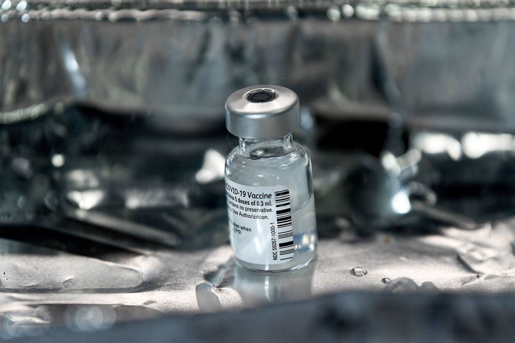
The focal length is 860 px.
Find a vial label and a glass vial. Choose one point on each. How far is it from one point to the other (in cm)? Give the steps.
Vial label: pixel (260, 223), depth ~ 15.8 cm
Glass vial: pixel (268, 182), depth ~ 15.8 cm
Gap across the image ~ 0.8 cm
Depth gap = 15.8 - 15.8 = 0.0 cm
Straight-line distance = sqrt(gap across the image**2 + depth gap**2) = sqrt(0.8**2 + 0.0**2) = 0.8 cm
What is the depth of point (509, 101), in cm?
20.1
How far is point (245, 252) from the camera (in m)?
0.164
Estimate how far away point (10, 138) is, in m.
0.205
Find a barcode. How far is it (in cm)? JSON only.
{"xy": [284, 224], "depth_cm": 15.8}
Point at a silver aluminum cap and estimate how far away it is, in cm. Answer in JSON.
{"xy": [262, 112], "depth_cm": 15.2}
